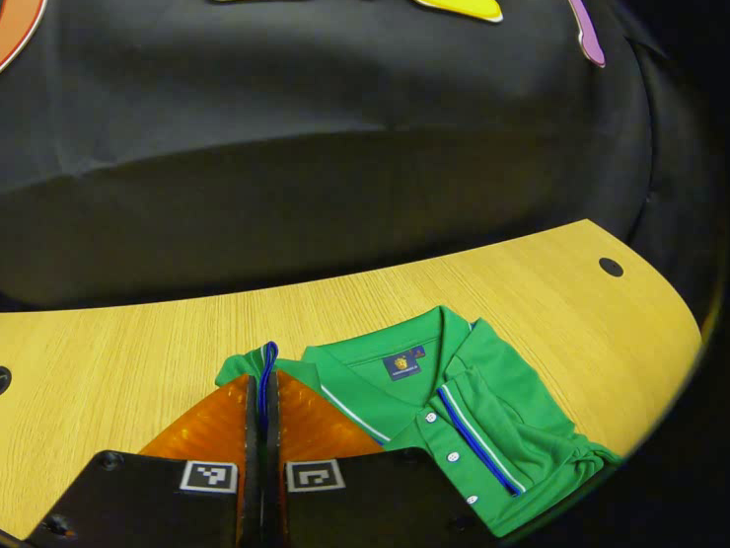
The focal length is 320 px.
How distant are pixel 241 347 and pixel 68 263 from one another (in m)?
0.216

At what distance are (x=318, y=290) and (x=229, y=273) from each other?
0.316 ft

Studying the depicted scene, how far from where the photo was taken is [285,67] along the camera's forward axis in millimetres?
205

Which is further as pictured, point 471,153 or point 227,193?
point 471,153

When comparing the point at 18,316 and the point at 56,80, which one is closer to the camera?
the point at 56,80

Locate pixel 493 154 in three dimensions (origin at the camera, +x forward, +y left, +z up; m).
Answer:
(0.348, -0.172, 0.158)

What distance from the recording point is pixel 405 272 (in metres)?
0.358

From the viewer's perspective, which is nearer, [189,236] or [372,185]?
[189,236]

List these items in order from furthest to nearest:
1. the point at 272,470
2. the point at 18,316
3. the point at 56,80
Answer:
the point at 18,316
the point at 56,80
the point at 272,470

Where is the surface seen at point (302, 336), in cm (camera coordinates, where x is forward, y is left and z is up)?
(27.0, 5.3, -6.3)

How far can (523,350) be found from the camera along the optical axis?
10.52 inches

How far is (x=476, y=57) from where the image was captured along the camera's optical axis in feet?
0.859

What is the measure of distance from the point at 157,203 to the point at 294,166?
13.3 cm

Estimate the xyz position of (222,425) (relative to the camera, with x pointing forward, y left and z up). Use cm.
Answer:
(9.0, 4.4, -6.1)

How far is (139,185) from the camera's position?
8.33 inches

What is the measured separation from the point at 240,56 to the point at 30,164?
0.748ft

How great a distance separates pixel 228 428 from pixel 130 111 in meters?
0.268

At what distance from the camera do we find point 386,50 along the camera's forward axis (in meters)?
0.226

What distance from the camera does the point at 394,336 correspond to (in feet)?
0.879

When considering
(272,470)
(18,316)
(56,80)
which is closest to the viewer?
(272,470)

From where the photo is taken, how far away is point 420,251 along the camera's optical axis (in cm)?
39.8

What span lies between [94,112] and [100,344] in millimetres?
249

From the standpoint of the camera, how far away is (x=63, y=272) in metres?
0.222
